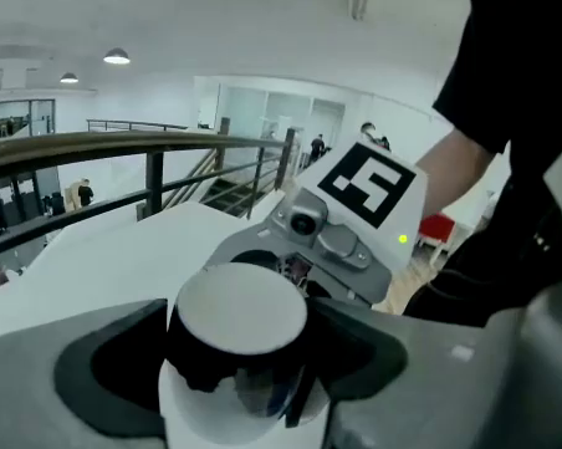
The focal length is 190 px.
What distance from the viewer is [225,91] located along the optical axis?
15.249 ft

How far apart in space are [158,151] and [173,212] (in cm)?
24.1

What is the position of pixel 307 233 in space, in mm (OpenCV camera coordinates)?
(23, 8, 165)

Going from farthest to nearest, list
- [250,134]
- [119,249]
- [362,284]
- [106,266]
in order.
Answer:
[250,134] → [119,249] → [106,266] → [362,284]

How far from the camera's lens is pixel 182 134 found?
649 mm

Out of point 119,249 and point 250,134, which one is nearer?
point 119,249

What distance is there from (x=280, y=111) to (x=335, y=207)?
5.89m

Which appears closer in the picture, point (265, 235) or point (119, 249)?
point (265, 235)

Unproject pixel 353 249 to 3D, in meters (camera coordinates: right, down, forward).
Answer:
(0.059, 0.020, 0.154)

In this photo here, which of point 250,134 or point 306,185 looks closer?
point 306,185

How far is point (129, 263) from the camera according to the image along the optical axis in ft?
1.10

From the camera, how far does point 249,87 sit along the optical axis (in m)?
4.64

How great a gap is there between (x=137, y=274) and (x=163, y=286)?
6.9 centimetres

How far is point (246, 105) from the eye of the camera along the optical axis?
16.171 ft

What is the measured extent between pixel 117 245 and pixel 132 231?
0.241ft

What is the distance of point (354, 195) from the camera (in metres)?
0.18

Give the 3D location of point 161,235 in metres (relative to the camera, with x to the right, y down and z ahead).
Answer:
(-0.334, 0.036, 0.457)

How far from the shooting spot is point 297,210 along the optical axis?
16.6 cm

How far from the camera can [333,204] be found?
0.579 feet

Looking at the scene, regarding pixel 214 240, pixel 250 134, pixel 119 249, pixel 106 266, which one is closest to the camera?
pixel 106 266

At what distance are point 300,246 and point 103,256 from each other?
44.8 cm

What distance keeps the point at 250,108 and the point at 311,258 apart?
6007mm

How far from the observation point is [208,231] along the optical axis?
55.6 cm
